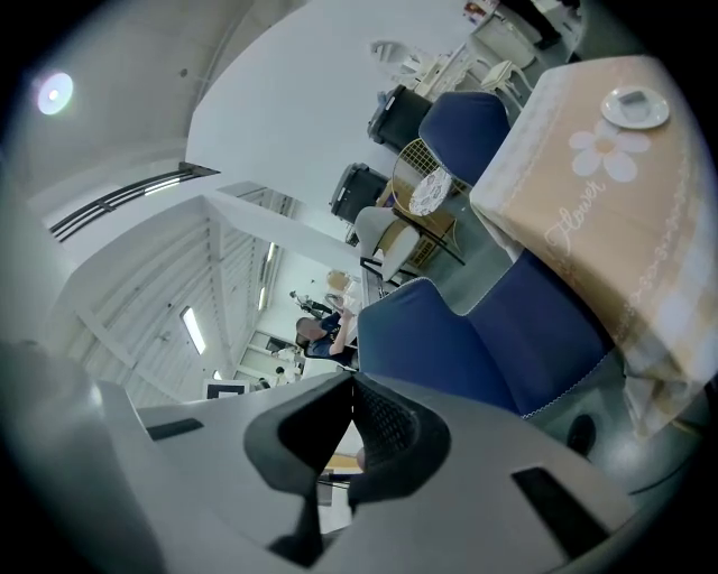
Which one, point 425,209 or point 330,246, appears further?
point 330,246

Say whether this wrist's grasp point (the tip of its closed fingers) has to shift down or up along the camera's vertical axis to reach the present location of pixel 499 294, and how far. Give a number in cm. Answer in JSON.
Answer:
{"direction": "up", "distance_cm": 3.9}

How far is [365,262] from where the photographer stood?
135.5cm

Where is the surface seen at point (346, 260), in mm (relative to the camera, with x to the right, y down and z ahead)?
(-92, -297, 1696)

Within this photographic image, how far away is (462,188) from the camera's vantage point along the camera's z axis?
130.3cm

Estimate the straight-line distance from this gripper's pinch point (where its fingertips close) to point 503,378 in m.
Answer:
0.512

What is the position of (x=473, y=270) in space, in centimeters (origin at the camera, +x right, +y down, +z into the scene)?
(79.8, -12.9, 100.0)

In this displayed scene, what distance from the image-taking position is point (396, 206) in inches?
47.85

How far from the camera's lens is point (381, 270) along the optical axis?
1.360 metres

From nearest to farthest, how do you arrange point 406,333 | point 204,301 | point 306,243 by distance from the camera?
1. point 406,333
2. point 306,243
3. point 204,301

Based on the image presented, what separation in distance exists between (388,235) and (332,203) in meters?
0.645

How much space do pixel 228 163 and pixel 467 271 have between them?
10.349ft

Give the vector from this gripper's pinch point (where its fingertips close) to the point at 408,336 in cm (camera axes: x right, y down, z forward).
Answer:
(13.7, 6.1, 28.6)

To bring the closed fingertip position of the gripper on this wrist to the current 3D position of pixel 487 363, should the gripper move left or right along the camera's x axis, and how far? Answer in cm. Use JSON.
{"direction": "right", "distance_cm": 38.1}

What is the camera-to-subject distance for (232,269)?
10.184 ft

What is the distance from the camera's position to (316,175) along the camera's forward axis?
1.930 m

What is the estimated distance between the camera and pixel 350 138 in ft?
5.323

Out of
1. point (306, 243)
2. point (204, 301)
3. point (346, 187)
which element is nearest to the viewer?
point (346, 187)

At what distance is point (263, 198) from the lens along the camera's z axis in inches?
116.71

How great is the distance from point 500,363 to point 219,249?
121.41 inches

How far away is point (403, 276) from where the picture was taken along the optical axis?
1827 millimetres

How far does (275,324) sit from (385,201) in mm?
4367

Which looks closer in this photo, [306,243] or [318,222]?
[306,243]

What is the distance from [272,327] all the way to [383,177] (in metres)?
4.484

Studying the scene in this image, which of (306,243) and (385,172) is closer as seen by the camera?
(306,243)

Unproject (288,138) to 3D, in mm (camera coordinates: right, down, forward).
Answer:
(-820, -1881, 1604)

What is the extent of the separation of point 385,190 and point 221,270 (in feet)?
8.859
